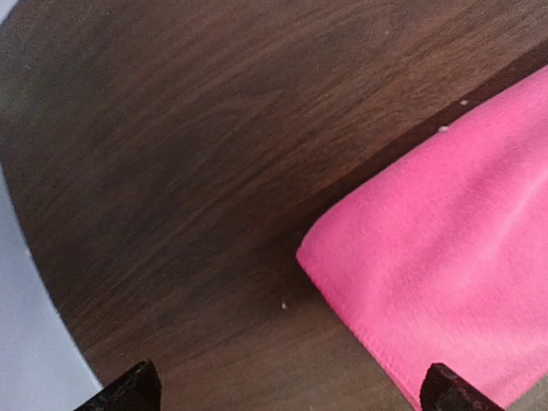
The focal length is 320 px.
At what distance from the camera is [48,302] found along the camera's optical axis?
0.183m

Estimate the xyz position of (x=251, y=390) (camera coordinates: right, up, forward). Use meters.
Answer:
(-0.013, -0.100, 0.154)

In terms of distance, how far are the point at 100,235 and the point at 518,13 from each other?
26.8 cm

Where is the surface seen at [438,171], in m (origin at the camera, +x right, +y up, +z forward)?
(0.072, 0.015, 0.127)

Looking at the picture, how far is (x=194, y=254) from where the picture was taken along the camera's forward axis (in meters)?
0.156

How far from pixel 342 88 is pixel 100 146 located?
0.449ft

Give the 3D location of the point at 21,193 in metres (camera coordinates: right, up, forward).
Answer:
(-0.184, 0.011, 0.184)

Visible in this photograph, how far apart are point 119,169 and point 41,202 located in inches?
2.98

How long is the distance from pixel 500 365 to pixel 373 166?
0.123m

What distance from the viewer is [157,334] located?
164mm

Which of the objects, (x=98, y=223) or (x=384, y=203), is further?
(x=98, y=223)

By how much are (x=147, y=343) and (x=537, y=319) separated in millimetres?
214

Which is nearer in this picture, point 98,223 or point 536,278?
point 536,278

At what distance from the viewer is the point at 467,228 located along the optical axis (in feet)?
0.414

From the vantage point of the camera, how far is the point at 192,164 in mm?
155

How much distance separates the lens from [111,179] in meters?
0.165

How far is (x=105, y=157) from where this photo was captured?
16.6cm

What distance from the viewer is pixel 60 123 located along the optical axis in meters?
0.173

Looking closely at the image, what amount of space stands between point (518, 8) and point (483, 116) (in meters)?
0.078

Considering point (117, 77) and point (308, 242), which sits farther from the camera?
point (117, 77)

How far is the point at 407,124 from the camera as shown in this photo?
134 mm
